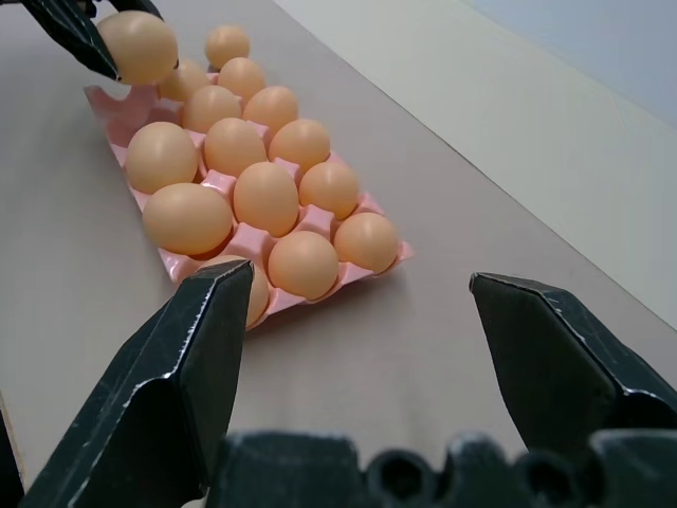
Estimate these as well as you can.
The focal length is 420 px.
### In the actual world, pixel (533, 326) is how far from pixel (444, 159)? Use millimetres.
343

### Is distance camera to pixel (58, 22) smaller than 570 mm?
yep

### Find the depth of pixel (25, 416). Use millimetres.
185

### In three-dimensional space, how far apart are pixel (273, 199) and pixel (128, 60)? Use millimetres.
135

